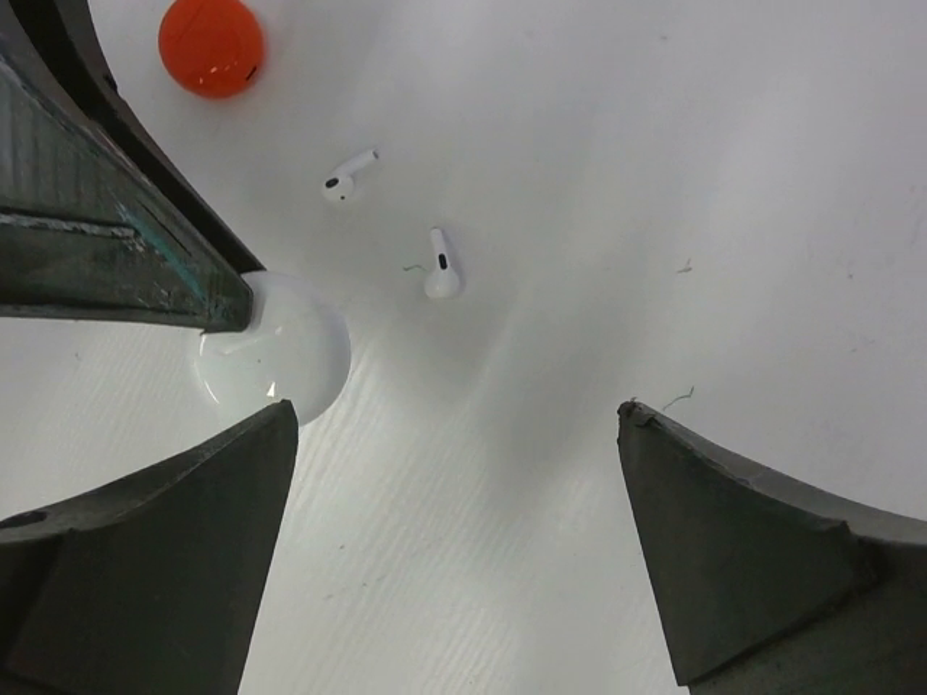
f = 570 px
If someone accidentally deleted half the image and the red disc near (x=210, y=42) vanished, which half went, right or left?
left
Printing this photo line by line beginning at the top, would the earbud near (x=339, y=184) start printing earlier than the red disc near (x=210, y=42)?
no
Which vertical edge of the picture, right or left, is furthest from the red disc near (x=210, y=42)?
right
